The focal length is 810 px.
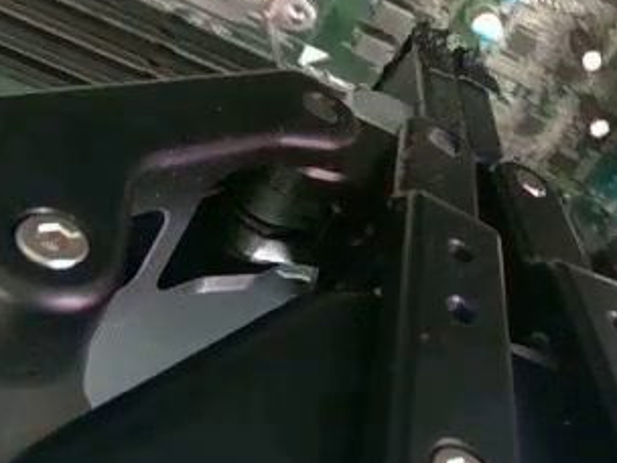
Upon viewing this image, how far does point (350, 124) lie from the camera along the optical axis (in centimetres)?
11.0

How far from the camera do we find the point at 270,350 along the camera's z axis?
0.255 feet

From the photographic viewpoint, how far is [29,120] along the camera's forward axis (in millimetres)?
83

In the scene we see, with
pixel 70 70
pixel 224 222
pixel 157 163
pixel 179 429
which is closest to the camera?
pixel 179 429

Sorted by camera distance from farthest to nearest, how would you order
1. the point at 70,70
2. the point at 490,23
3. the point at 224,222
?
the point at 70,70 → the point at 490,23 → the point at 224,222

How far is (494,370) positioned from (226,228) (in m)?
0.045

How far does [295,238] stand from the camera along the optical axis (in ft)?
0.365

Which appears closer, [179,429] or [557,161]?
[179,429]

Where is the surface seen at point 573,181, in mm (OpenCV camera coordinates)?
(81, -15, 240)

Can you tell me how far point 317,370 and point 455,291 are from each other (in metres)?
0.018

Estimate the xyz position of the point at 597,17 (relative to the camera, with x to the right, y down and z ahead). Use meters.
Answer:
(0.078, -0.057, 0.206)

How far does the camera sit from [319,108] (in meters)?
0.109

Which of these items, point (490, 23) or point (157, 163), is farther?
point (490, 23)

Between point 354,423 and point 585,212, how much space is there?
7.57 inches

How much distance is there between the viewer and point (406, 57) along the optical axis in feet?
0.494

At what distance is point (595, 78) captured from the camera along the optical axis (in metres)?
0.217

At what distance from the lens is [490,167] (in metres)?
0.127

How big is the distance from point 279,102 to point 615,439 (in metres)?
0.057

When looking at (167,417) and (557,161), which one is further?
(557,161)

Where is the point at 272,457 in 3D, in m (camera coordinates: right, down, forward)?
(-0.003, 0.018, 0.068)

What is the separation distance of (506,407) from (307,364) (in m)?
0.019

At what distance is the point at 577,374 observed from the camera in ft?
0.283

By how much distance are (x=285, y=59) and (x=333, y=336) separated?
0.151 m
